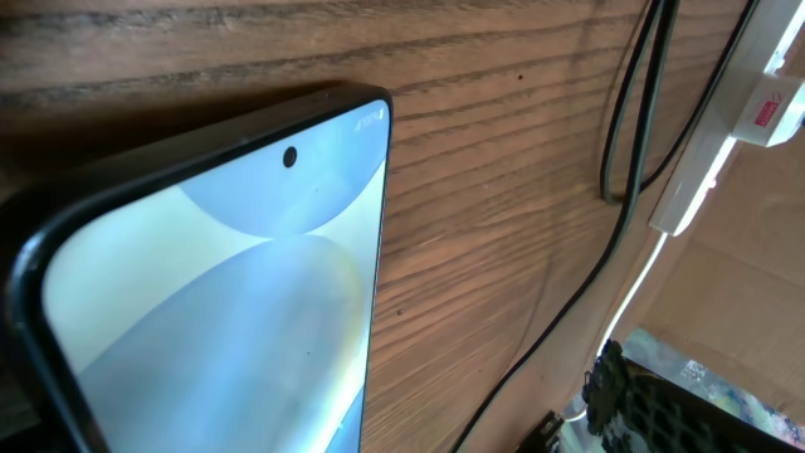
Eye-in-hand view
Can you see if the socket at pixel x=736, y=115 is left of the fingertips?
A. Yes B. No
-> B
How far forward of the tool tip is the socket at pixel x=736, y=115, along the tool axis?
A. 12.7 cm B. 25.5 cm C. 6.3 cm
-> B
